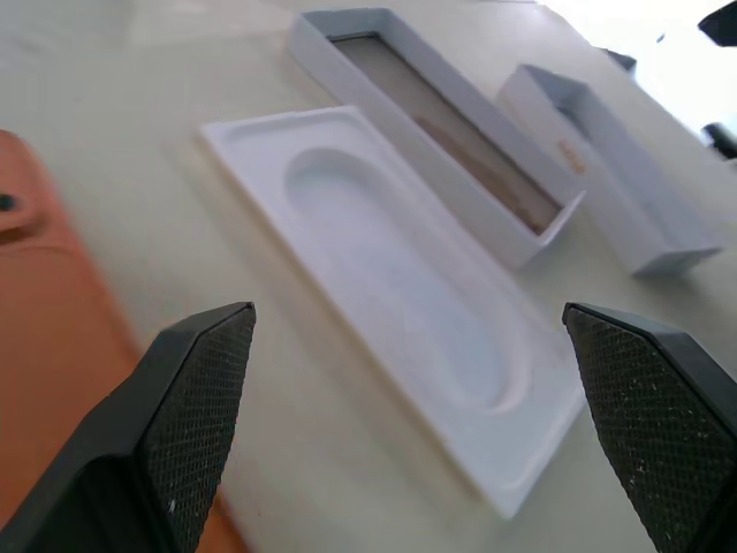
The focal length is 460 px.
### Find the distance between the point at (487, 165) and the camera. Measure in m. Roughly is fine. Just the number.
0.30

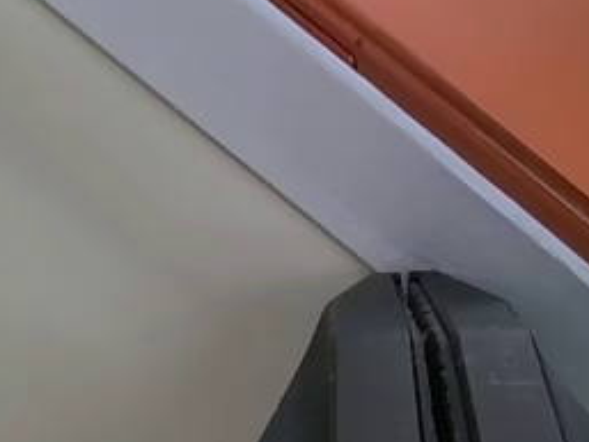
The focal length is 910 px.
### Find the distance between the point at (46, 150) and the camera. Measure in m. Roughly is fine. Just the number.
0.10

